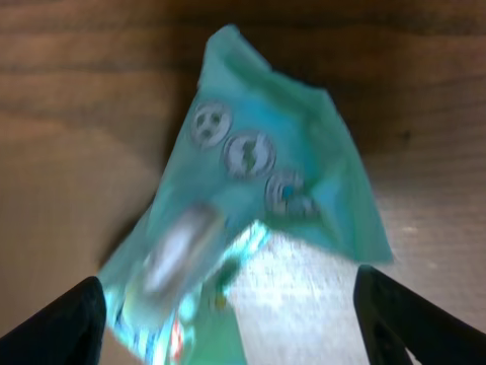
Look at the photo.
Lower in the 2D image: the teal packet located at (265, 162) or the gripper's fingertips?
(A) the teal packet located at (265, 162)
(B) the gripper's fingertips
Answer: (B)
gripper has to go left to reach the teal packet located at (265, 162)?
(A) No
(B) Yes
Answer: (A)
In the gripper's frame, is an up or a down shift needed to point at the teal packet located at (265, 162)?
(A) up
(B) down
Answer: (A)
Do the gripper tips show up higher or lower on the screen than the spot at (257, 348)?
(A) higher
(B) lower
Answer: (A)
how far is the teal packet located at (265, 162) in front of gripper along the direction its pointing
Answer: 0.7 cm.
